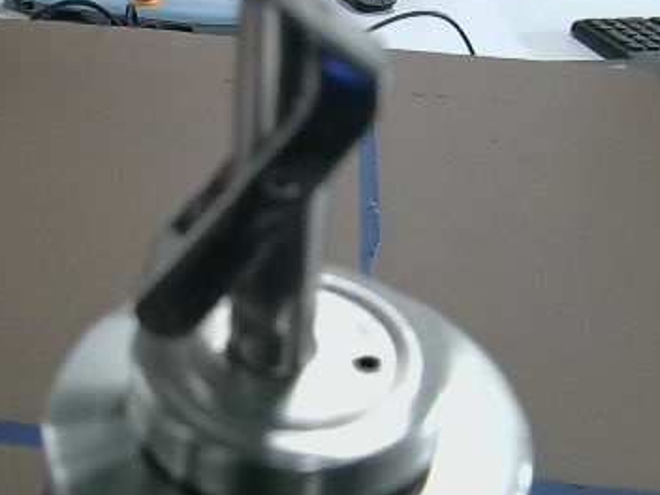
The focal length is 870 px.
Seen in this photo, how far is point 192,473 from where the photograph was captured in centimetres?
8.4

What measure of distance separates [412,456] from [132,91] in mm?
486

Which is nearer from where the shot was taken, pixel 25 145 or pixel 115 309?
pixel 115 309

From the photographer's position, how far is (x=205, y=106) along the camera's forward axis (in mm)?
530

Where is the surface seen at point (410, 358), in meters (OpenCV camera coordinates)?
(0.008, 0.012, 0.094)

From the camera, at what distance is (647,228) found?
464mm

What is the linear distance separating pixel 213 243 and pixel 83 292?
0.303 meters

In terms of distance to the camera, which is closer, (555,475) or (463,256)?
(555,475)

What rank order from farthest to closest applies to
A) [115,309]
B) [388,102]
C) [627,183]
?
[388,102], [627,183], [115,309]

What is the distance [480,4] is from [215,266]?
3.397ft

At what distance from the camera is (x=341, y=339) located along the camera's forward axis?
3.69 inches

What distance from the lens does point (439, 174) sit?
0.489 meters

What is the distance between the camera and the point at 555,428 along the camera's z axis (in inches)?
13.17

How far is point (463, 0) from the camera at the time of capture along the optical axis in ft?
3.495

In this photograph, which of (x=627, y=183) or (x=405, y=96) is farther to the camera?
(x=405, y=96)

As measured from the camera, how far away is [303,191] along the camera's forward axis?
0.256 feet

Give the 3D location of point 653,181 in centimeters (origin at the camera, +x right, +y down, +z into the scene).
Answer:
(18.0, -3.7, 50.8)

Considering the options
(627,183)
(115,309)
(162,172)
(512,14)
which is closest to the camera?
(115,309)

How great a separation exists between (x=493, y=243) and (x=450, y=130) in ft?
0.399

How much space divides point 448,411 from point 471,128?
46.1 centimetres

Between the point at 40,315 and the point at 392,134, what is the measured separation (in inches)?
9.89

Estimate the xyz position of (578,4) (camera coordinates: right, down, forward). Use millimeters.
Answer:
(300, -296, 1086)

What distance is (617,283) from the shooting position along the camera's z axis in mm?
420
